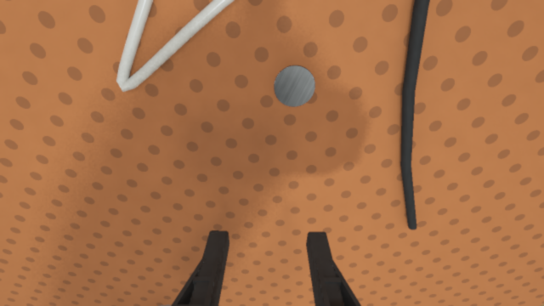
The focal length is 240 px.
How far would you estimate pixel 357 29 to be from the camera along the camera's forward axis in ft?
0.401

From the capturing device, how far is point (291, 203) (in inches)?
7.36

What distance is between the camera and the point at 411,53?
4.85 inches

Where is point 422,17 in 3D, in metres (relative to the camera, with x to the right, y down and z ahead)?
(0.073, -0.066, 0.114)

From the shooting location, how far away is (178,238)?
208 mm

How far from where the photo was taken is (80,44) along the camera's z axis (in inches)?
4.94

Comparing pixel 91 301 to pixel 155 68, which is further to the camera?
pixel 91 301

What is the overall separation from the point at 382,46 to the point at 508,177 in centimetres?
14.6

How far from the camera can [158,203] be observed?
186 mm

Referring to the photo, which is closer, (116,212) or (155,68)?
(155,68)

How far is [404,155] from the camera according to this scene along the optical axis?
0.515 ft

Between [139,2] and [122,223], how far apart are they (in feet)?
0.555

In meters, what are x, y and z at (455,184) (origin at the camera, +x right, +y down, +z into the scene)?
(0.138, 0.024, 0.178)

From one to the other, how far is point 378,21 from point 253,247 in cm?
19.5

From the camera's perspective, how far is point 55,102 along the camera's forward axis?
0.142 m

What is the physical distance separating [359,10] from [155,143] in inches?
5.63

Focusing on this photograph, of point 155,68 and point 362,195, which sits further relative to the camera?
point 362,195

